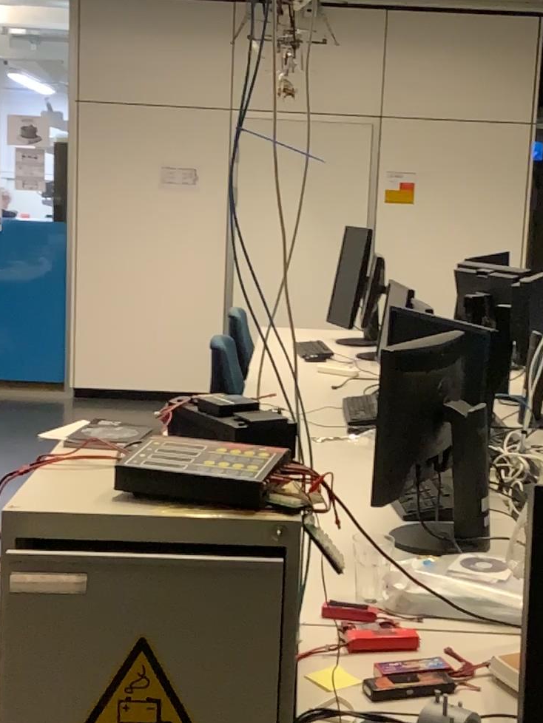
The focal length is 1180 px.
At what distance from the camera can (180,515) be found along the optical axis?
1.64 metres

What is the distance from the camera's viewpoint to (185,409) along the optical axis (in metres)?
2.03

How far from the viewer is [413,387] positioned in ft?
8.91

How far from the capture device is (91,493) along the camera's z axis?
1.73 m

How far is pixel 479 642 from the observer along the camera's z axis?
2.16 meters

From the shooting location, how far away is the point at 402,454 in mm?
2732

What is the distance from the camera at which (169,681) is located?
1.60 meters

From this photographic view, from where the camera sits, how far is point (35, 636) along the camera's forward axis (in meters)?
1.61
